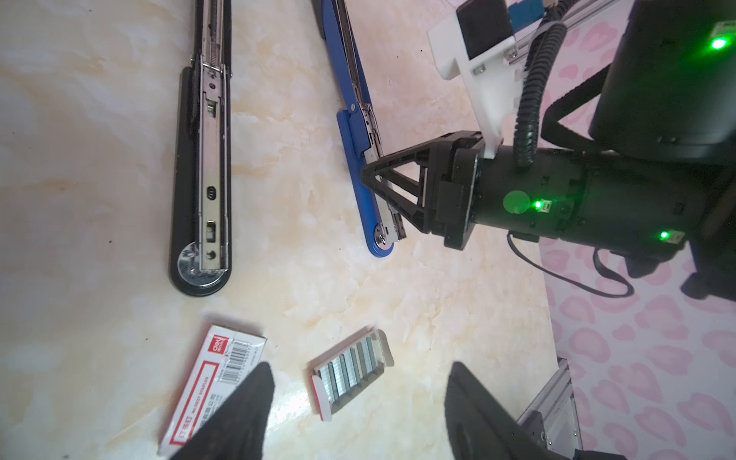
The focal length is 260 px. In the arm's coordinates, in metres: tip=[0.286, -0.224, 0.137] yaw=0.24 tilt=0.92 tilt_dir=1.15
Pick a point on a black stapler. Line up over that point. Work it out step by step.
Black stapler: pixel (201, 179)
Spot straight below the gripper: (251, 335)
Offset right in the picture ≈ -0.044 m
Offset up in the picture ≈ 0.093 m
Picture right, in the arm's axes = (cos(yaw), sin(yaw)) = (cos(0.24), sin(0.24)) = (0.971, 0.238)
Picture up, in the arm's axes = (-sin(yaw), cos(yaw)) = (-0.238, 0.971)
Move = offset right × picture right + offset up × picture up = -0.044 × (0.971, 0.238) + 0.093 × (-0.238, 0.971) = (-0.065, 0.080) m
Goal = tip + move = (0.286, -0.224) + (-0.065, 0.080) = (0.221, -0.144) m
Distance to move = √((-0.065)² + 0.080²) = 0.103 m
Lined up to begin with (within 0.02 m)? 0.103 ≥ 0.02, so no
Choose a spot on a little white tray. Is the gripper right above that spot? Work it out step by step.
Little white tray: pixel (322, 401)
Spot straight below the gripper: (251, 335)
Offset right in the picture ≈ 0.062 m
Offset up in the picture ≈ -0.056 m
Picture right, in the arm's axes = (cos(yaw), sin(yaw)) = (cos(0.24), sin(0.24)) = (0.971, 0.238)
Picture up, in the arm's axes = (-sin(yaw), cos(yaw)) = (-0.238, 0.971)
Move = offset right × picture right + offset up × picture up = 0.062 × (0.971, 0.238) + (-0.056) × (-0.238, 0.971) = (0.074, -0.040) m
Goal = tip + move = (0.286, -0.224) + (0.074, -0.040) = (0.360, -0.264) m
Distance to move = √(0.074² + (-0.040)²) = 0.084 m
Lined up (within 0.02 m)? 0.084 ≥ 0.02, so no
